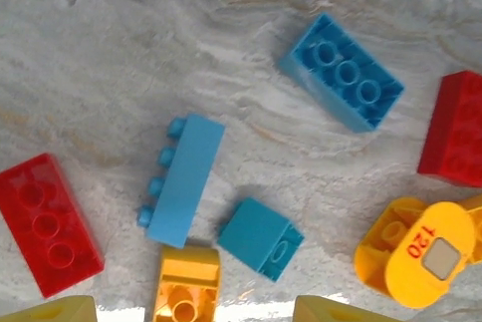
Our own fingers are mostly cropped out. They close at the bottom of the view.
the yellow-orange sloped brick at 184,295 from gripper fingertips:
11 cm
